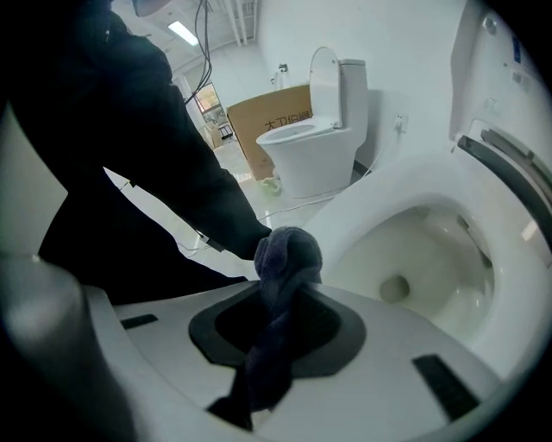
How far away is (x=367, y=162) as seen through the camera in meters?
0.736

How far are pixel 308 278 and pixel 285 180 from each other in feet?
2.507

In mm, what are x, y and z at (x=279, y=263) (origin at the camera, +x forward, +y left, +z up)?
(93, -1, -34)

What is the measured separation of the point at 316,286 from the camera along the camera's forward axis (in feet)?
0.303

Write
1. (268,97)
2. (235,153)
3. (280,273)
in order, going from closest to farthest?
1. (280,273)
2. (268,97)
3. (235,153)

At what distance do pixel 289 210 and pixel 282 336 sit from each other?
0.765m

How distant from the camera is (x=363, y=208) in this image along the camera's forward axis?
0.161 meters

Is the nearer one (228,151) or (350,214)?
(350,214)

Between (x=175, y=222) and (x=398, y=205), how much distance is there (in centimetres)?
155.8

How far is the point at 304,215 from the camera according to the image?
77.2 cm

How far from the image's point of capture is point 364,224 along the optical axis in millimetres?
154

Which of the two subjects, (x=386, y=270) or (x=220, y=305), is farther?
(x=386, y=270)

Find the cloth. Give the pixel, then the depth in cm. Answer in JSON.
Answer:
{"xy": [288, 252], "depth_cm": 9.6}

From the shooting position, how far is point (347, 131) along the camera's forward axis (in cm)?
53.2

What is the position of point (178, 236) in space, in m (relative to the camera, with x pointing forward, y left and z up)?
(0.970, 0.877, -0.163)

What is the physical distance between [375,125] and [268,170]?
863mm

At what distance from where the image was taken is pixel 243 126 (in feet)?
2.652

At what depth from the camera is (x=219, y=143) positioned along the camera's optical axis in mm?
2670
